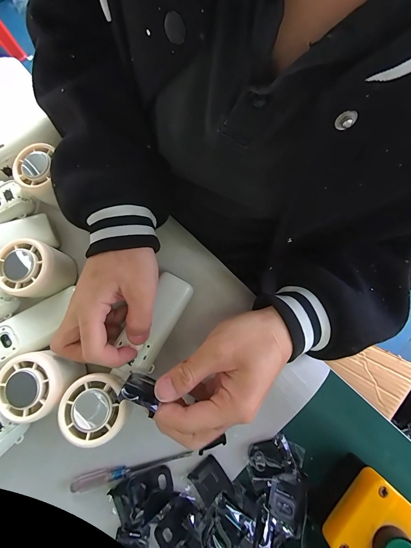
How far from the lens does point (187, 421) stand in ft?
0.62

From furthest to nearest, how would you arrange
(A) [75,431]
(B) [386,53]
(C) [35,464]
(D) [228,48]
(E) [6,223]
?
(E) [6,223], (C) [35,464], (A) [75,431], (D) [228,48], (B) [386,53]

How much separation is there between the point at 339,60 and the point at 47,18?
26.2 cm

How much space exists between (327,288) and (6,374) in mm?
288

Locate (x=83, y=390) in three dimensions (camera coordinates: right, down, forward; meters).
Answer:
(-0.104, 0.100, 0.225)

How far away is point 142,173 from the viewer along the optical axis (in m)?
0.26

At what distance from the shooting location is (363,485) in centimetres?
21.6

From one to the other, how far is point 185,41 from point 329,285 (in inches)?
7.91

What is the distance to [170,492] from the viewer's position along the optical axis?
24.4cm

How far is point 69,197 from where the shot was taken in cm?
23.3

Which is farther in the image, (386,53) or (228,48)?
(228,48)

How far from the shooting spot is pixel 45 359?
23.0 cm

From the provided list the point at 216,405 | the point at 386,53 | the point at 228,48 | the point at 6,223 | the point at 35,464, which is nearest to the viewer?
the point at 386,53

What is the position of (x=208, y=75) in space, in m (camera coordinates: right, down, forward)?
(0.002, -0.120, 0.159)

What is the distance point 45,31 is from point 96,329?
0.880ft

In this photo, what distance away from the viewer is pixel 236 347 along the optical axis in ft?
0.65

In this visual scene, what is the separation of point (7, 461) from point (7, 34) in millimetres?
1800

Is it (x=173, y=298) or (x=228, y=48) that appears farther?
(x=173, y=298)

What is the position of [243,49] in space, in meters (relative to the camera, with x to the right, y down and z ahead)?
(0.020, -0.121, 0.142)

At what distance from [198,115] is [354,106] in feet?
0.33

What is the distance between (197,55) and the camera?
15.3cm

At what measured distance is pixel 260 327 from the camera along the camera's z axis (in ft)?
0.67

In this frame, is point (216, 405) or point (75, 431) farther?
point (75, 431)
